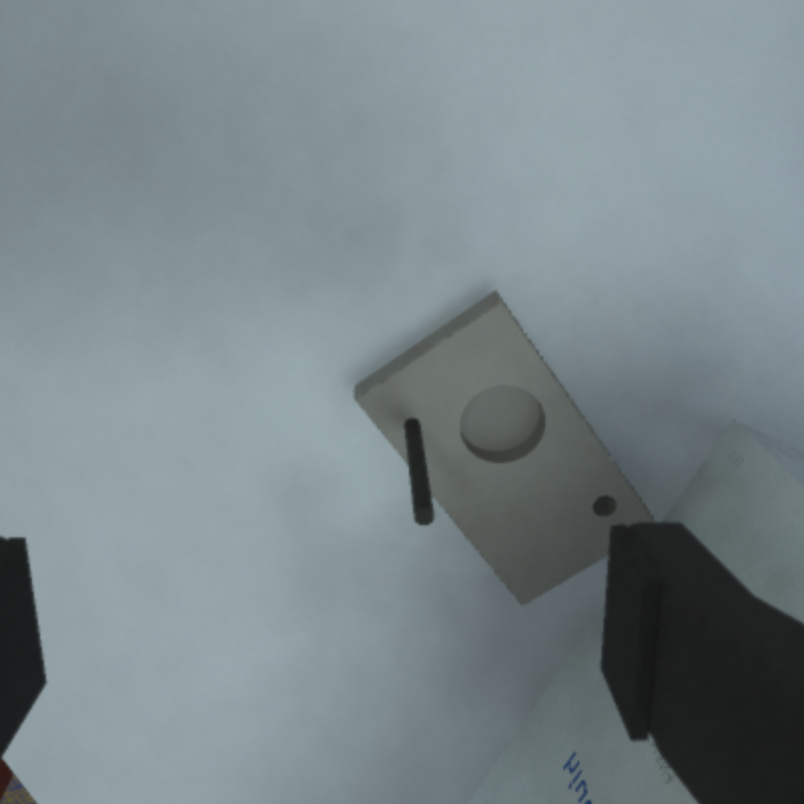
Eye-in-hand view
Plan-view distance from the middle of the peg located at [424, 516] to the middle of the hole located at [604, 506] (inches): 2.3
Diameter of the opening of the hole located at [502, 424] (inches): 0.9
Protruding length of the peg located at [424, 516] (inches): 1.6
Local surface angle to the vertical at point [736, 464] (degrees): 0
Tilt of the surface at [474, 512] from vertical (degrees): 90
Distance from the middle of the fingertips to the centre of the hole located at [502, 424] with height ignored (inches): 1.7
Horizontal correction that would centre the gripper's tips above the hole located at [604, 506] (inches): 3.2
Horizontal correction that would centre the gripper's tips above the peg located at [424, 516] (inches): 0.9
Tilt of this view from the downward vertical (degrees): 25
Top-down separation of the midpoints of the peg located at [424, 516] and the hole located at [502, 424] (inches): 0.9
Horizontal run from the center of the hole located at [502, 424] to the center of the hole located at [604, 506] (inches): 1.5
